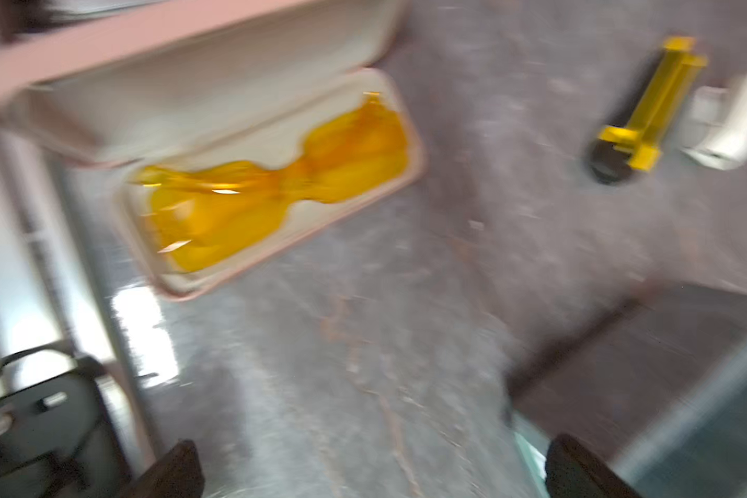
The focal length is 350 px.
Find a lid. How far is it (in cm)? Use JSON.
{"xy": [123, 89], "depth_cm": 13.2}
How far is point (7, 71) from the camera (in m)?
0.109
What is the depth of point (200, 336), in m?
0.194
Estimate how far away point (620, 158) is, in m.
0.251
